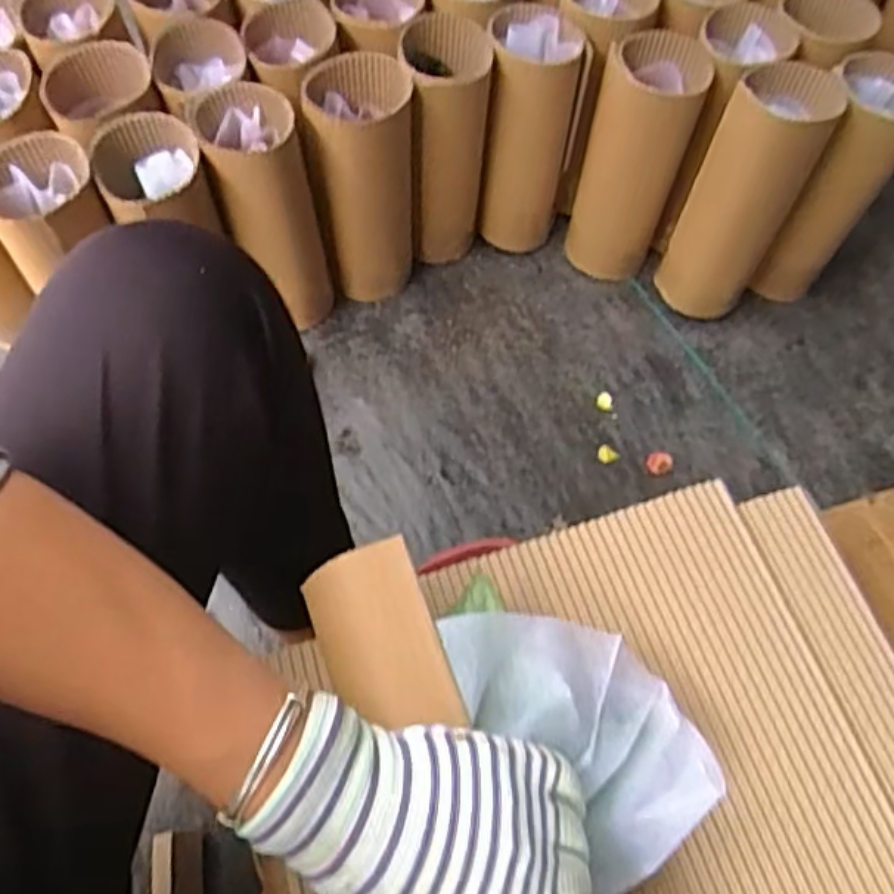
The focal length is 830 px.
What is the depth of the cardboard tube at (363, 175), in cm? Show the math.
Endpoints: (358, 51), (358, 302)
Actual span: about 25.3 cm
Apparent span = 302 - 51 = 251 px
Distance = focal length * actual span / apparent span = 830 * 25.3 / 251 = 83.7 cm
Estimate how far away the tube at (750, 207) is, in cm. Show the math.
Endpoints: (809, 64), (677, 312)
Actual span: about 27.8 cm
Apparent span = sqrt((809 - 677)^2 + (312 - 64)^2) = 281 px
Distance = focal length * actual span / apparent span = 830 * 27.8 / 281 = 82.1 cm
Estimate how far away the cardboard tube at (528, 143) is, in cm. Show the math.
Endpoints: (542, 4), (530, 252)
Actual span: about 26.5 cm
Apparent span = sqrt((542 - 530)^2 + (252 - 4)^2) = 248 px
Distance = focal length * actual span / apparent span = 830 * 26.5 / 248 = 88.7 cm
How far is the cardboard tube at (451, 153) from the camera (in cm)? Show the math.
Endpoints: (438, 12), (461, 258)
Actual span: about 25.7 cm
Apparent span = sqrt((461 - 438)^2 + (258 - 12)^2) = 247 px
Distance = focal length * actual span / apparent span = 830 * 25.7 / 247 = 86.4 cm
